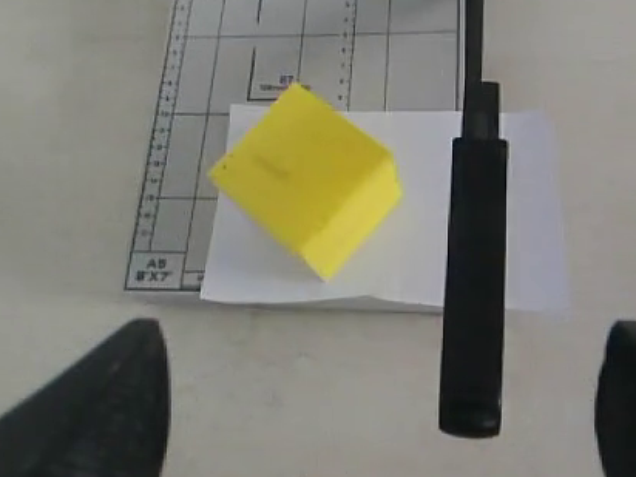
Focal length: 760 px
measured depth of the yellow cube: 34 cm
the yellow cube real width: 8 cm
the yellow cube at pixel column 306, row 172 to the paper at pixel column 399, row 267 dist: 8 cm
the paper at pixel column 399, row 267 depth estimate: 38 cm
